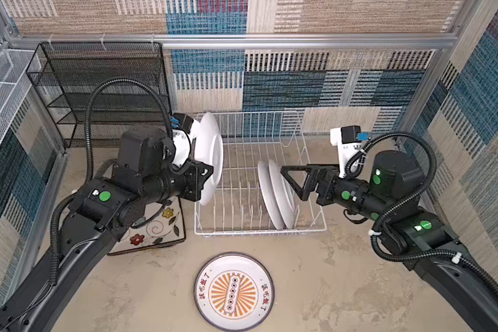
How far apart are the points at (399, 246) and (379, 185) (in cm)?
9.5
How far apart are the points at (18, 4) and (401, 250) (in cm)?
100.8
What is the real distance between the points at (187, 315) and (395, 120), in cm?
93.4
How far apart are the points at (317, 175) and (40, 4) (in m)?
0.80
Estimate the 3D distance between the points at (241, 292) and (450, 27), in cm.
89.1
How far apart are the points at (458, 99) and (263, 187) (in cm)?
59.9
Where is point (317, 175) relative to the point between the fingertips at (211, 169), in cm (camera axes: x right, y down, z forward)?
18.7, 1.1, -9.0
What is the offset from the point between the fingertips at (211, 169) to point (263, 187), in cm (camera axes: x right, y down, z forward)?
12.8, 4.2, 17.5
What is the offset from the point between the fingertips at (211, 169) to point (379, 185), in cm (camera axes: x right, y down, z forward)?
26.7, 2.8, -15.1
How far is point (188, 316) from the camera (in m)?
0.86
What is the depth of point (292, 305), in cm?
87.2
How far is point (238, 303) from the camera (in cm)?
86.9
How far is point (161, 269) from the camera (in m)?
0.94
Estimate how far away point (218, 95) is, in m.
1.14
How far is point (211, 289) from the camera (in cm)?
89.4
